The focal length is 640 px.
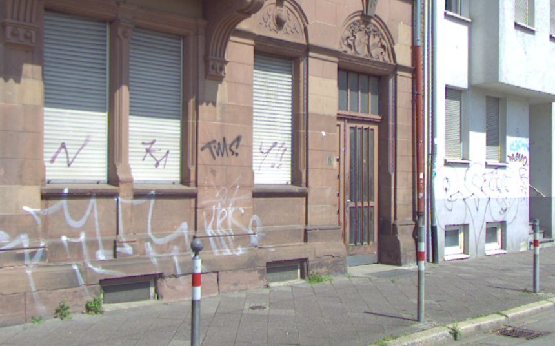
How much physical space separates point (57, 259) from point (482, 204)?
373 inches

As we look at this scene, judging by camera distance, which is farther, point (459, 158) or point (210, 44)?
point (459, 158)

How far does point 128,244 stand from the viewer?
7485 millimetres

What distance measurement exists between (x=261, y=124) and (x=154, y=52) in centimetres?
208

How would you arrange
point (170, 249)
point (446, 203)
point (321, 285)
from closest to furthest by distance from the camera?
point (170, 249) → point (321, 285) → point (446, 203)

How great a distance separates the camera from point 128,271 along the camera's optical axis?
738 cm

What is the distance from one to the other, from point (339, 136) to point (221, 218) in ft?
10.5

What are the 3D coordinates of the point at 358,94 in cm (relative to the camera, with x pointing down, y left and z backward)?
(-131, -138, -1125)

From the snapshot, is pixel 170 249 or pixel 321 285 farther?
pixel 321 285

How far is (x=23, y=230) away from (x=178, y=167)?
2372mm

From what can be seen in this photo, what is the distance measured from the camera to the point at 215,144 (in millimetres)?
8549

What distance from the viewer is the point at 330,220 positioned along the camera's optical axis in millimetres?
10186

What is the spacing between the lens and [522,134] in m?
15.0

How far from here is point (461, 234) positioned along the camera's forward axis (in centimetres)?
1336

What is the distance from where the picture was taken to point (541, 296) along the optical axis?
8988 millimetres

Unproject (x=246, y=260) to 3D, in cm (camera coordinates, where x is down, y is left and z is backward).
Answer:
(115, 44, -871)

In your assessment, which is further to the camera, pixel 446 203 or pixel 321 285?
pixel 446 203

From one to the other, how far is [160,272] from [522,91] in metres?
10.4

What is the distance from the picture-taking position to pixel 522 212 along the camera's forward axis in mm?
14911

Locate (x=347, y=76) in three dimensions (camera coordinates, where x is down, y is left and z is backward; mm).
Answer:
(-1585, -1174, -11055)

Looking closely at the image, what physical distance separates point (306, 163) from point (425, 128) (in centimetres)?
331

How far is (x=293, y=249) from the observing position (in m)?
9.42

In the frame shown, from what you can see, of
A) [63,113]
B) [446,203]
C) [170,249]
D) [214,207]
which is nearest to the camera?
[63,113]
